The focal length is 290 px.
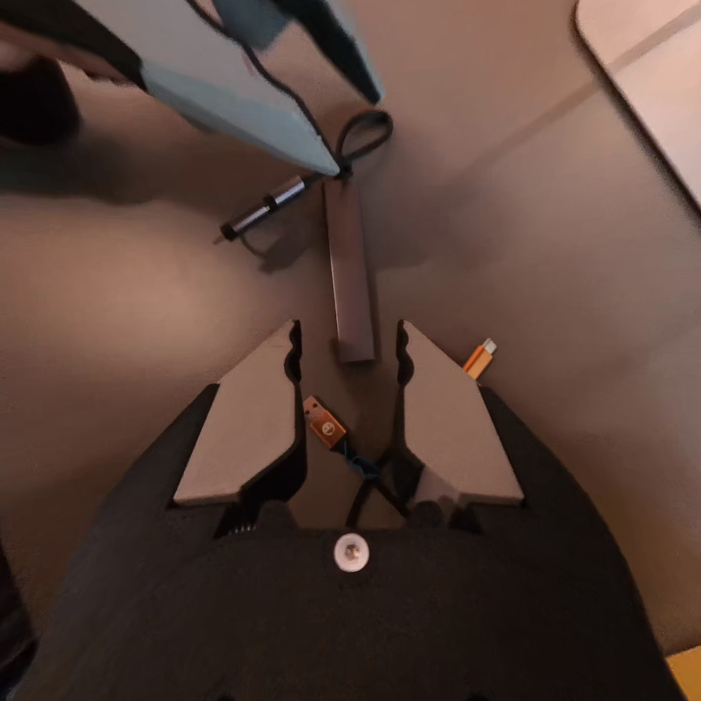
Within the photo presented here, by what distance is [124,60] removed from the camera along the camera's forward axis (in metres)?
0.08

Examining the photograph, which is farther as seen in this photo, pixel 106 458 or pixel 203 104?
pixel 106 458

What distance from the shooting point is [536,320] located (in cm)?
17.4

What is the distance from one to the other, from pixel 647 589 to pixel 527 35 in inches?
13.18

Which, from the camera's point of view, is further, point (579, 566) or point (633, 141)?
point (633, 141)

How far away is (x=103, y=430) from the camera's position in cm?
17.7

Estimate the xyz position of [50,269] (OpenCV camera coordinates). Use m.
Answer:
(-0.188, -0.050, 0.184)

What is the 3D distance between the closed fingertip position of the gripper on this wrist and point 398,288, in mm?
45

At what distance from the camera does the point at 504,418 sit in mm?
81

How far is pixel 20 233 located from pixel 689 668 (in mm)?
448

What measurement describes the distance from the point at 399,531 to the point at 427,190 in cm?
18.7

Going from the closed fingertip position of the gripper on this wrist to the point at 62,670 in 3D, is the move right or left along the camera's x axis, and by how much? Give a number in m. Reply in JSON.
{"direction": "left", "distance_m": 0.039}

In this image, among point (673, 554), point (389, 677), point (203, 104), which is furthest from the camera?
point (673, 554)

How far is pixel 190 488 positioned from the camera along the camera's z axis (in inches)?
2.48

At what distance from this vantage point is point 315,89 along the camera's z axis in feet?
0.61

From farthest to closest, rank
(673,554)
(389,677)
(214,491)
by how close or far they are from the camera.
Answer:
(673,554) → (214,491) → (389,677)

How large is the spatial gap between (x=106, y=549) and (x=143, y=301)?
0.17 metres

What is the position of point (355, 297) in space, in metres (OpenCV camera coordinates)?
(0.003, -0.031, 0.170)

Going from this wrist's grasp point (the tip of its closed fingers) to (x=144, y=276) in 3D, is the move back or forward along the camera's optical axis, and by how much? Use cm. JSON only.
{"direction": "forward", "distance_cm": 3.0}

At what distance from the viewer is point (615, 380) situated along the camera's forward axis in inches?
6.70

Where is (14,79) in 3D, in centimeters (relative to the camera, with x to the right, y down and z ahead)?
(-17.3, -14.0, 15.2)

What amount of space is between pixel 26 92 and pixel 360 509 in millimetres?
293

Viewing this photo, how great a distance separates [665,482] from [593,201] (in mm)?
167

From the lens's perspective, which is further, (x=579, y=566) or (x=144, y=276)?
(x=144, y=276)

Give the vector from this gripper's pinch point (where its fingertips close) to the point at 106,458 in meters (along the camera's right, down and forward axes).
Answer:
(-0.146, 0.079, 0.023)

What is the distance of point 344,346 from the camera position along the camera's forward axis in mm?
169

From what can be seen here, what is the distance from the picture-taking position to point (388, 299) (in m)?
0.18
